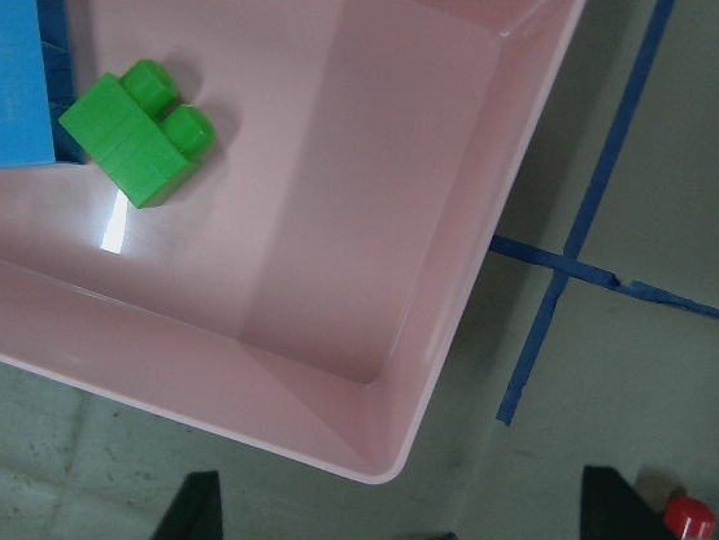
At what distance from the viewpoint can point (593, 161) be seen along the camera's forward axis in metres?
0.353

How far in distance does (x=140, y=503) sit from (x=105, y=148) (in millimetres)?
225

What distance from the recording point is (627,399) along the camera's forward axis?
37.4 cm

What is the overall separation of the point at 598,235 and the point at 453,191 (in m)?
0.093

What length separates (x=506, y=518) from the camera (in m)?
0.386

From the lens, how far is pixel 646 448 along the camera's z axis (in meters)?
0.379

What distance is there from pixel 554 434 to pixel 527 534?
0.069 m

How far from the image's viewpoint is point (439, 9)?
0.338 meters

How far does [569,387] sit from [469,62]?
0.204 metres

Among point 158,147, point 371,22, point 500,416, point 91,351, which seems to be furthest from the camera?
point 500,416

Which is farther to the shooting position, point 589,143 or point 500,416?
point 500,416

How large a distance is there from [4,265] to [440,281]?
0.260 m

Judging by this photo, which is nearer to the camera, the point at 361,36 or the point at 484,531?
the point at 361,36

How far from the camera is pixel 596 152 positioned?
353 mm

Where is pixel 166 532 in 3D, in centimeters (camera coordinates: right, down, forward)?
(-3.7, 5.1, 11.7)

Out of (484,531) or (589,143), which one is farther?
(484,531)

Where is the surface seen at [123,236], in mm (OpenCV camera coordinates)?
(-141, -20, 360)

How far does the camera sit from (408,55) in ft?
1.126

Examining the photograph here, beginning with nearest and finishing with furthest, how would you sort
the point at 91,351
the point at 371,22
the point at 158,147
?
1. the point at 91,351
2. the point at 158,147
3. the point at 371,22

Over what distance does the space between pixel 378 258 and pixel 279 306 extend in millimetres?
66

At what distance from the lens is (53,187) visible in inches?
14.01

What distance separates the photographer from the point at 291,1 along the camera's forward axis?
13.36 inches

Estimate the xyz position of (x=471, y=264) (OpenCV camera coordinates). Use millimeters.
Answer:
(48, -3, 259)
